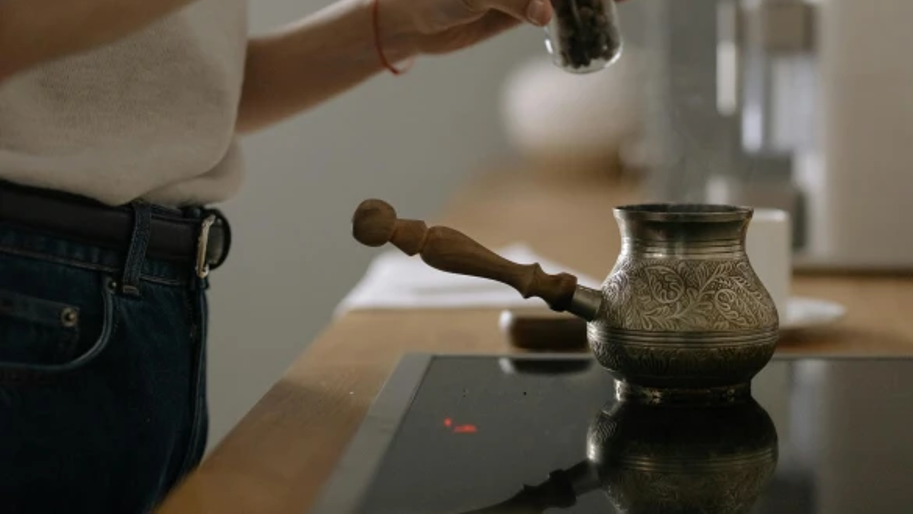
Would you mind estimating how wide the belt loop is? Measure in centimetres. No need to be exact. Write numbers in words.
One centimetre.
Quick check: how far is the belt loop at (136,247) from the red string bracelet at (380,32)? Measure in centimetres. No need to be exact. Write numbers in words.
Twenty-nine centimetres.
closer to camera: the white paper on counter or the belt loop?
The belt loop.
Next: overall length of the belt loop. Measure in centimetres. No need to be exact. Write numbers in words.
Five centimetres.
